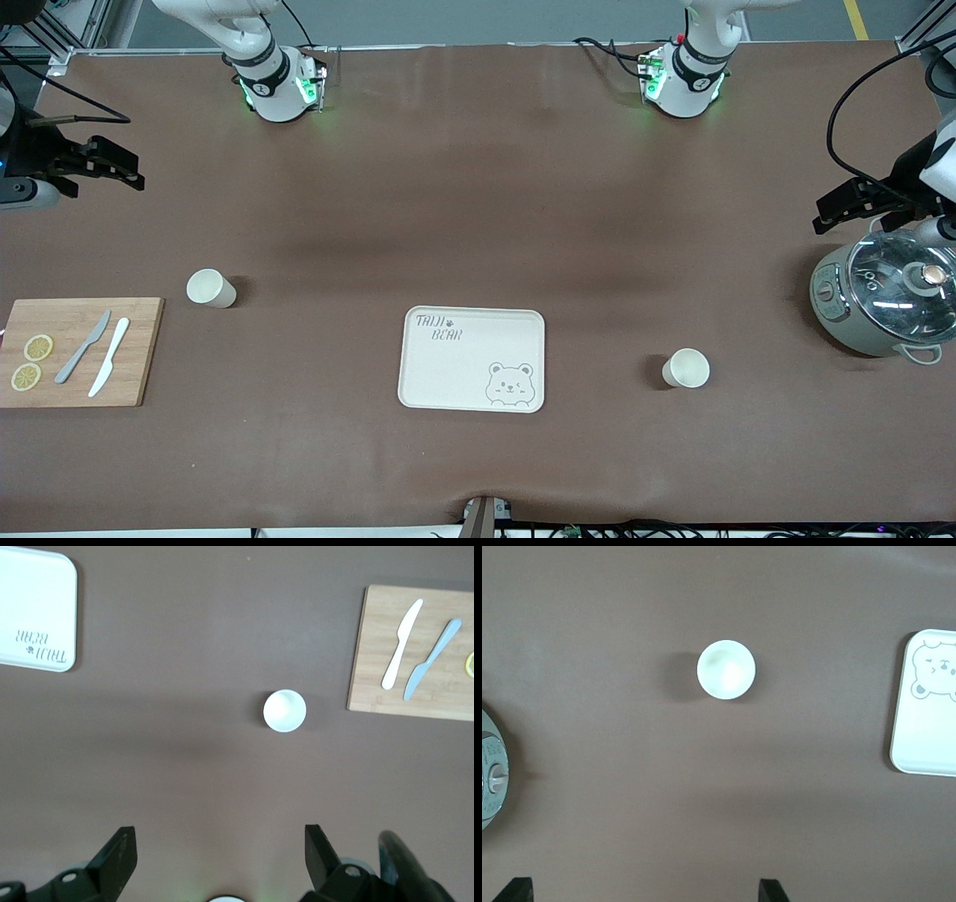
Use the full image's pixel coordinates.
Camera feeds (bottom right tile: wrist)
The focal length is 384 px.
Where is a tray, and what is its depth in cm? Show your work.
Pixel: (938, 711)
Opposite edges: (935, 629), (935, 774)
Size in pixels = 774 - 629 = 145 px
Actual size ≈ 22.6 cm
Distance from the camera = focal length * actual size / size in pixels = 384 * 22.6 / 145 = 59.9 cm
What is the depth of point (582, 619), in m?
0.578
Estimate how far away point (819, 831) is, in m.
0.618
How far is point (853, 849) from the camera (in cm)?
62.2
